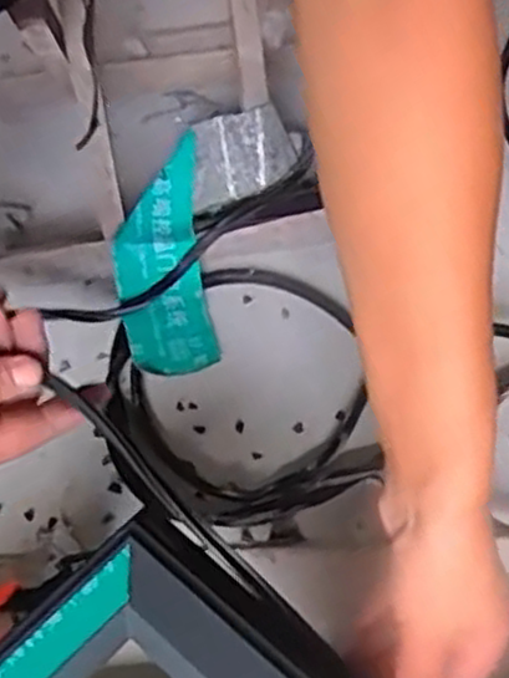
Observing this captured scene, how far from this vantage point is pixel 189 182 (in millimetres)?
700

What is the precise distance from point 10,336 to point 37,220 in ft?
1.03

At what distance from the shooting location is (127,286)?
2.253 ft

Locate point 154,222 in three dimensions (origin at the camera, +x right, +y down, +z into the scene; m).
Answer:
(-0.077, -0.089, 0.694)

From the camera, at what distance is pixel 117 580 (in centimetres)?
42.7

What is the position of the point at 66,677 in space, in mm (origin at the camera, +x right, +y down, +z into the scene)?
(-91, 163, 413)

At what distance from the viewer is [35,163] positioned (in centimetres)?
81.0

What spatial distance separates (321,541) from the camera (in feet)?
1.91

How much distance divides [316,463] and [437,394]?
24.7cm

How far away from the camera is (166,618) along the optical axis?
0.41 metres

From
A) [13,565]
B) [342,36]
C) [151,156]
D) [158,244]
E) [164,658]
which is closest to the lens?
[342,36]

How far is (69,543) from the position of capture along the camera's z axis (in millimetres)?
585

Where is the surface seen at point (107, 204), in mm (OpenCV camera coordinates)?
(-114, -103, 701)

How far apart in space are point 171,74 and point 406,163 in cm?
53.4

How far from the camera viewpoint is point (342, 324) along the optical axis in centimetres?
68.6

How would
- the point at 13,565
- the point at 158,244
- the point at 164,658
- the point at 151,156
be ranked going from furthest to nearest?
the point at 151,156, the point at 158,244, the point at 13,565, the point at 164,658

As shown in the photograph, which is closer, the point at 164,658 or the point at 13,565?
the point at 164,658

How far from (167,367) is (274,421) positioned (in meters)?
0.09

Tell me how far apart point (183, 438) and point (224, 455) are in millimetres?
33

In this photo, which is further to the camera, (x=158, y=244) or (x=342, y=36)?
(x=158, y=244)

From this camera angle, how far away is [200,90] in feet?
2.74

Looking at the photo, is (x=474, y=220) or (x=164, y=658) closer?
(x=474, y=220)

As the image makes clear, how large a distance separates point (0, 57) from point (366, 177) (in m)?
0.61
